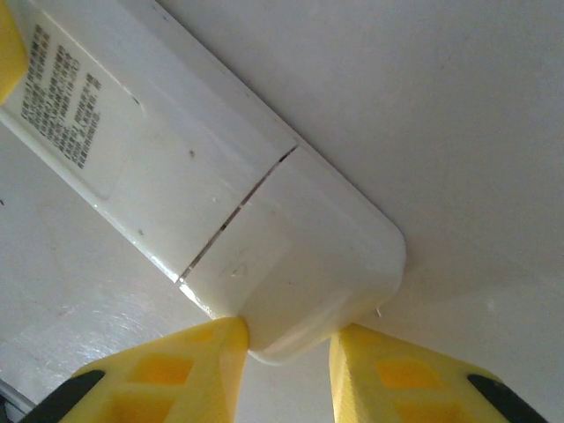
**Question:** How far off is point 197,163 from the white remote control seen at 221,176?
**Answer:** 0.6 cm.

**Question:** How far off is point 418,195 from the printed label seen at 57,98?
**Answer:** 8.2 cm.

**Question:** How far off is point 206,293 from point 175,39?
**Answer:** 5.9 cm.

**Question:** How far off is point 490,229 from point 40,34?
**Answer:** 10.0 cm.

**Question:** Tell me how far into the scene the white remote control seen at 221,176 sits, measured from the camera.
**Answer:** 7.2 cm.

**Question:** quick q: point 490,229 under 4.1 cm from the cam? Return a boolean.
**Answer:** False

